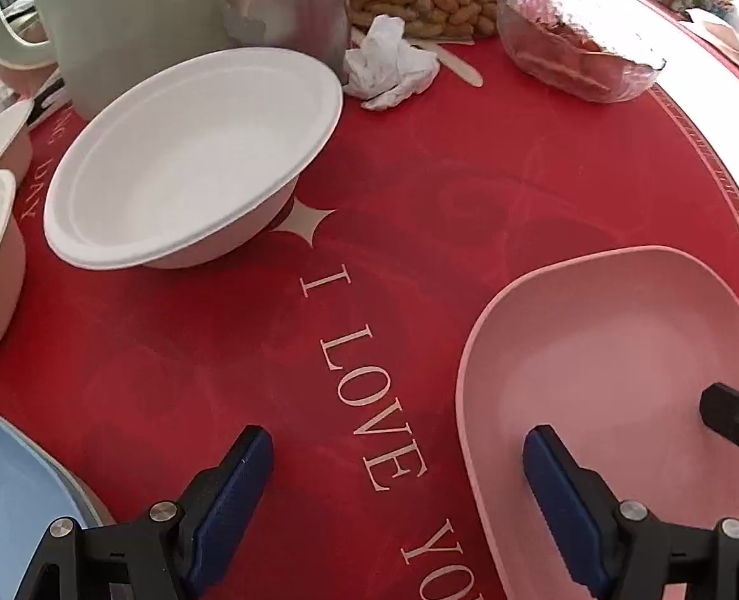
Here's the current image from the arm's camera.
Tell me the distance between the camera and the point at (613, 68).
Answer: 17.7 centimeters
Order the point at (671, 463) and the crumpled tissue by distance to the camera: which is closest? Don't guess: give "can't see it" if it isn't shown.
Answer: The point at (671, 463)
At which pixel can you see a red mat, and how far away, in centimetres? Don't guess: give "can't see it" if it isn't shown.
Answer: (381, 252), 15.4 centimeters
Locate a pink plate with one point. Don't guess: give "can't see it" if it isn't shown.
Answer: (610, 366)
